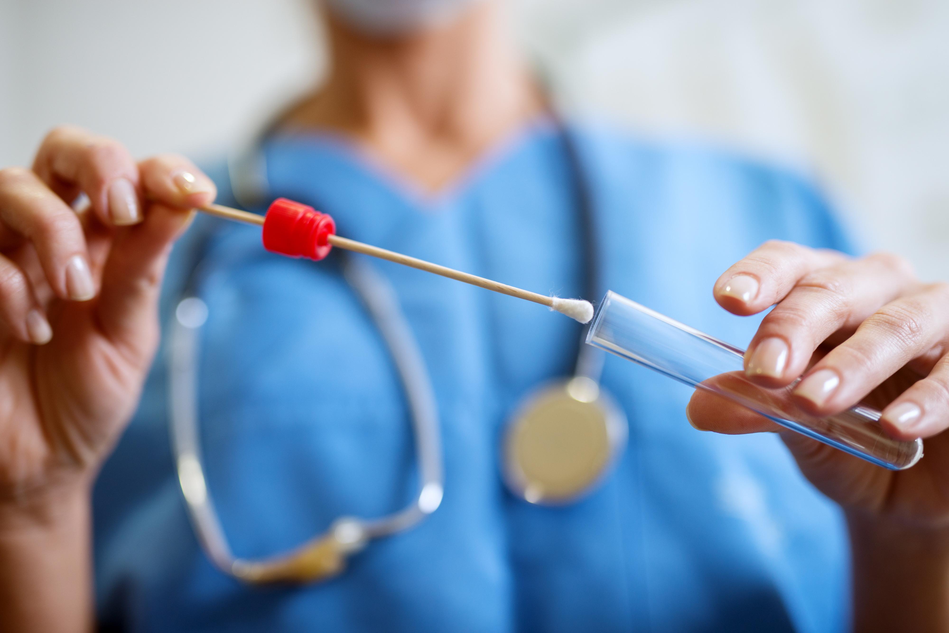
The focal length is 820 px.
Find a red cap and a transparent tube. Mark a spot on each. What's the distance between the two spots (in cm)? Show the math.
Red cap: at (297, 230), depth ≈ 23.3 cm
Transparent tube: at (732, 382), depth ≈ 23.8 cm
Offset across the image ≈ 13.3 cm
Depth offset = 23.8 − 23.3 = 0.5 cm
Distance = √(offset across the image² + depth offset²) = √(13.3² + 0.5²) = 13.3 cm
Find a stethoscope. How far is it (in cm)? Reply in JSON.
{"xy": [532, 435], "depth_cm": 35.4}
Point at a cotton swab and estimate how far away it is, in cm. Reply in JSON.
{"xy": [322, 235], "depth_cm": 23.6}
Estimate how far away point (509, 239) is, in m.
0.418
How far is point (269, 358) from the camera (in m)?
0.385
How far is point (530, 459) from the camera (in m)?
0.350
